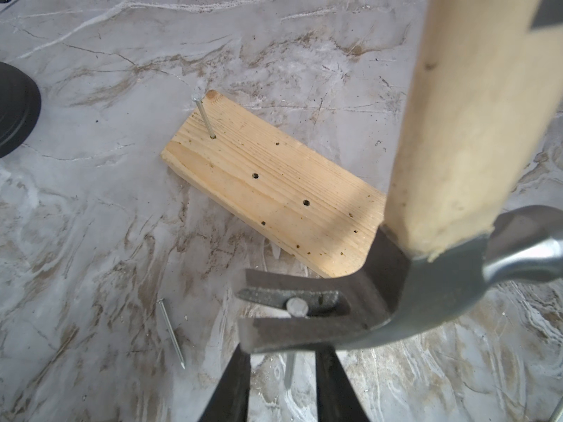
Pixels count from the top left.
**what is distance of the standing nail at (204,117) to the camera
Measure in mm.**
Estimated at 212 mm.

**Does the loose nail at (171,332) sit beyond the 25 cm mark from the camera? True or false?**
false

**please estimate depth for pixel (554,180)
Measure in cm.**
Roughly 24.1 cm from the viewpoint.

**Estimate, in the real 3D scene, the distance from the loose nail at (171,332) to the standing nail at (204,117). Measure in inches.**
Roughly 7.1 in in a straight line.

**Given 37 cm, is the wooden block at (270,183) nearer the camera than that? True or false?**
true

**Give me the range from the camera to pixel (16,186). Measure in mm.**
I'd estimate 238 mm.

